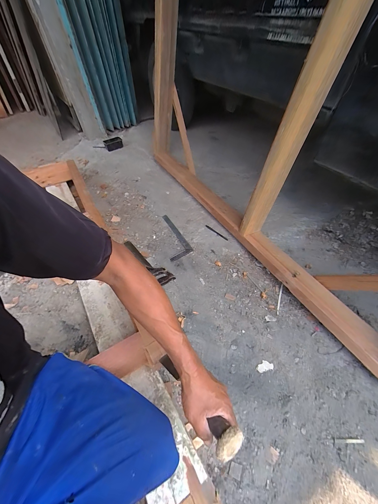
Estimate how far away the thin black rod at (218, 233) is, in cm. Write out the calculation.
Opposite edges: (205, 225), (228, 240)
True span ≈ 14.0 cm
Span in pixels = sqrt((228 - 205)^2 + (240 - 225)^2) = 27 px
Focal length ≈ 200 px
Distance = focal length * true span / span in pixels = 200 * 14.0 / 27 = 103.7 cm
